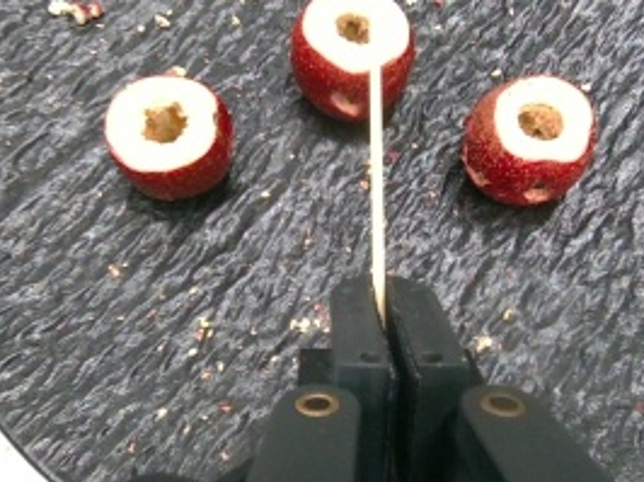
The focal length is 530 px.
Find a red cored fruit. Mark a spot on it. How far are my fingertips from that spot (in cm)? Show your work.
Where the fingertips would meet: at (367, 325), depth ≈ 11.4 cm
Red cored fruit: at (531, 124), depth ≈ 12.6 cm
Forward = object depth − fingertip depth = 12.6 − 11.4 = 1.2 cm
Right of the fingertips ≈ 4.0 cm
Down from the fingertips ≈ -4.7 cm
Distance = √(forward² + right² + down²) = √(1.2² + 4.0² + (-4.7)²) = 6.3 cm
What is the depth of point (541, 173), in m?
0.119
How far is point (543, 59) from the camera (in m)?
0.146
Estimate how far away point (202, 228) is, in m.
0.133
